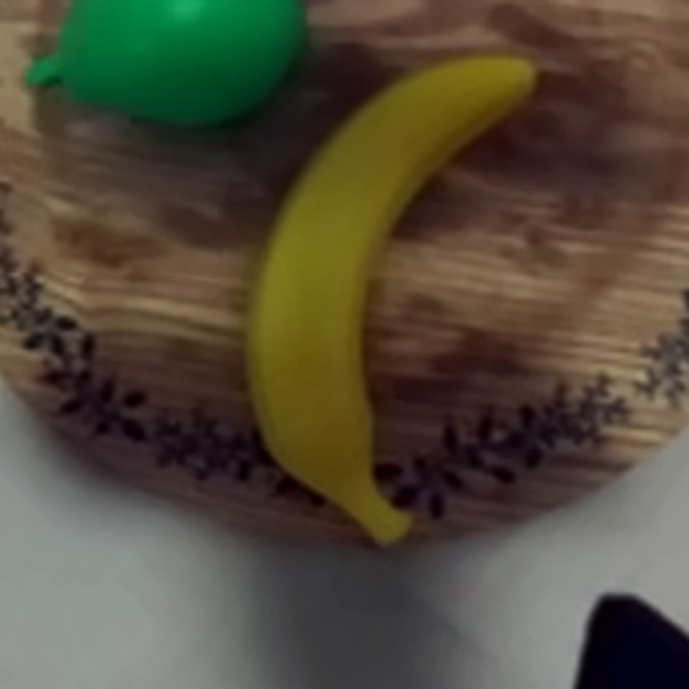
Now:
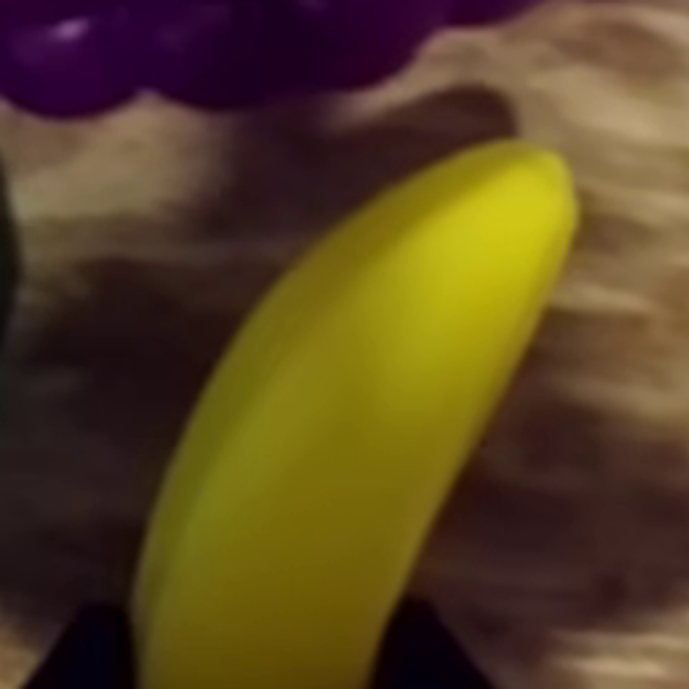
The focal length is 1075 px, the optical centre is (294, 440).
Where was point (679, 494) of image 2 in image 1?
[601, 157]
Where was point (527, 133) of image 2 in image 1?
[523, 1]
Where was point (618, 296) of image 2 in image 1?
[563, 66]
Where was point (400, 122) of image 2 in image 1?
out of view
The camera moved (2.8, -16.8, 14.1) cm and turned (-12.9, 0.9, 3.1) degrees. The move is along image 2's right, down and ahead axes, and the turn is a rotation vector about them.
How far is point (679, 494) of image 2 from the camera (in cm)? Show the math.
Same point in image 1: (601, 157)
Lens distortion: too large to triangulate
Depth by eye ≈ 14.6 cm
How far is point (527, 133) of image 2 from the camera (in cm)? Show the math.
Same point in image 1: (523, 1)
Lens distortion: too large to triangulate
Depth by eye ≈ 13.2 cm
